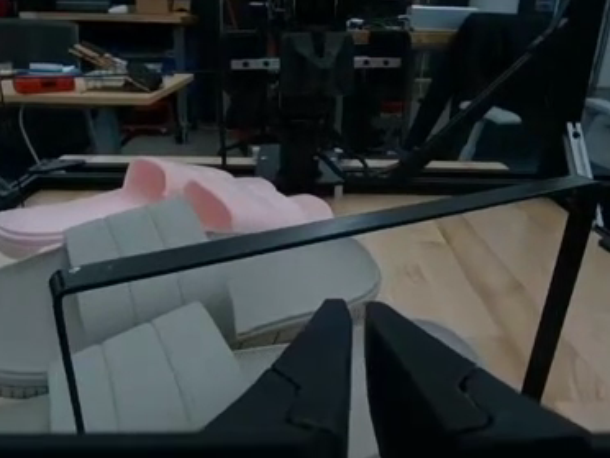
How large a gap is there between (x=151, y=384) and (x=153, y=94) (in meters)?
2.17

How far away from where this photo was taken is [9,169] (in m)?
2.75

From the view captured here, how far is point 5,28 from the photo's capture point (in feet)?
9.94

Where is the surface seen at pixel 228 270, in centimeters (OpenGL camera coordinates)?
(-5.2, -2.8, -36.5)

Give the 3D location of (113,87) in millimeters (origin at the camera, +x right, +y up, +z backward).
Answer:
(-843, 621, -2349)

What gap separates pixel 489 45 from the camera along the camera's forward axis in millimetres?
2243

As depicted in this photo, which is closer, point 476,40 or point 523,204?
point 523,204

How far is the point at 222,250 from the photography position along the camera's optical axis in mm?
146

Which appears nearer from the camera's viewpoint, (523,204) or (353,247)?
(353,247)

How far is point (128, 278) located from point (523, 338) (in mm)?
398

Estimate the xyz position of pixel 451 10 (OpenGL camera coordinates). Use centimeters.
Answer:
(75.8, 112.6, -274.3)

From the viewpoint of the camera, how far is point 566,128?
0.74m

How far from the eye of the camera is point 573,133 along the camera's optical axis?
0.74m

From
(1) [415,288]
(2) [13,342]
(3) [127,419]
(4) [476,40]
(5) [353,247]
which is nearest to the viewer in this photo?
(3) [127,419]

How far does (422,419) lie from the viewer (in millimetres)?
68

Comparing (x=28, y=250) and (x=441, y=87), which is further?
(x=441, y=87)

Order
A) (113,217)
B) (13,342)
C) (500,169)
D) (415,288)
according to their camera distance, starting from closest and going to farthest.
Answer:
(13,342)
(113,217)
(415,288)
(500,169)

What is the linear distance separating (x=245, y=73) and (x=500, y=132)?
176.3cm

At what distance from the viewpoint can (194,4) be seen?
4546mm

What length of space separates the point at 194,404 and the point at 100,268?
3.68 inches

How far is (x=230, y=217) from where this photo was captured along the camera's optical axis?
39.6 cm

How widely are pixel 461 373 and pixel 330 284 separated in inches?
11.90

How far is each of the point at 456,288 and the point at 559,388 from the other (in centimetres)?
15.5
